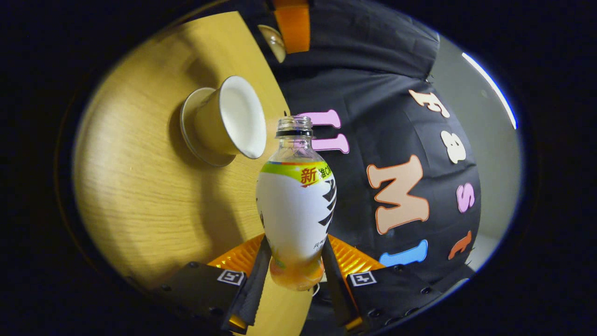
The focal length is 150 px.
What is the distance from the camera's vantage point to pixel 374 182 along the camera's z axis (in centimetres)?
69.1

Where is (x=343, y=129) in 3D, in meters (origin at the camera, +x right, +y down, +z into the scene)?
(0.241, -0.266, 0.772)

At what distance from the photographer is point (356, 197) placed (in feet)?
2.297

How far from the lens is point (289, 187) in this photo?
86mm

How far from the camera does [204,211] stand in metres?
0.136

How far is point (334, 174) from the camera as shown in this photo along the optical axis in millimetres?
747

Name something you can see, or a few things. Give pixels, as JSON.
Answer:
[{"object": "label-wrapped clear plastic water bottle", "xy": [297, 206]}]

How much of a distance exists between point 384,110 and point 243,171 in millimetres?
881

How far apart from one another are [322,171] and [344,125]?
773 mm

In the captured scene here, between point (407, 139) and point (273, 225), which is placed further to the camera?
point (407, 139)

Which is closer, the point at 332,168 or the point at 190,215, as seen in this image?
the point at 190,215

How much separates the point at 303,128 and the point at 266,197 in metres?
0.058

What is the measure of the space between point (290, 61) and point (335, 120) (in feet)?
1.766

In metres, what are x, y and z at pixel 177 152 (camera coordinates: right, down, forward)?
(-0.124, -0.022, 0.112)

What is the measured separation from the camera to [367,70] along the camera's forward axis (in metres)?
0.762

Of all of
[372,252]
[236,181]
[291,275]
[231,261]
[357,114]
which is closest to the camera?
[231,261]

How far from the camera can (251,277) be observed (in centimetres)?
6.4

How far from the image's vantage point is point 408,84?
27.74 inches
